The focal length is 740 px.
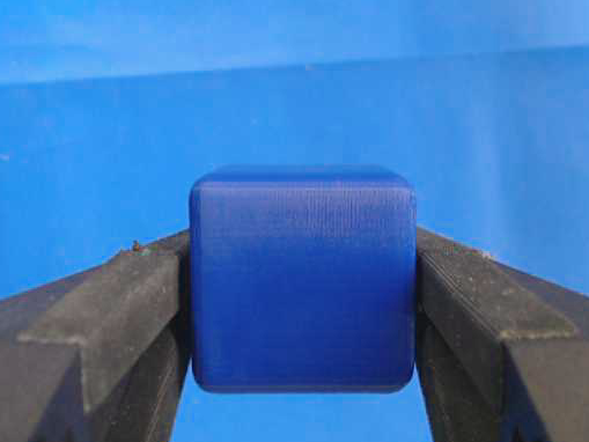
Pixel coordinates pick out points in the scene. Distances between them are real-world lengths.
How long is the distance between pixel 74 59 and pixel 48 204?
0.079 meters

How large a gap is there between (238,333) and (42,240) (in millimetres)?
297

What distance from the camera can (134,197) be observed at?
1.301 feet

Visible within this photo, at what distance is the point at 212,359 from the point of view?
13.1 cm

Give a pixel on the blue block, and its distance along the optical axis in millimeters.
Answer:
(302,277), 129 millimeters

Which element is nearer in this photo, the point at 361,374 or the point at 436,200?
the point at 361,374

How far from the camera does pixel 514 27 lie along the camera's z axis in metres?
0.386

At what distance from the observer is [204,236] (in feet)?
0.420

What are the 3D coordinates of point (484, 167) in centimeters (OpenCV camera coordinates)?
(10.1, -2.9, 39.3)

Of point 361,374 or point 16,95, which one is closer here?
point 361,374

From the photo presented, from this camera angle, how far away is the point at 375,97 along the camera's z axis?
0.391m

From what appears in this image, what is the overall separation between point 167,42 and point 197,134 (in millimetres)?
52

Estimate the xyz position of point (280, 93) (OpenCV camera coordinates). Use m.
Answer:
(-0.007, -0.068, 0.392)

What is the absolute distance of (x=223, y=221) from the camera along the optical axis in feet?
0.419

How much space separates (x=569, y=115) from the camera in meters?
0.390

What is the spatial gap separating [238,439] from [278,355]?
0.290 meters

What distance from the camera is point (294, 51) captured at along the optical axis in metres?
0.390
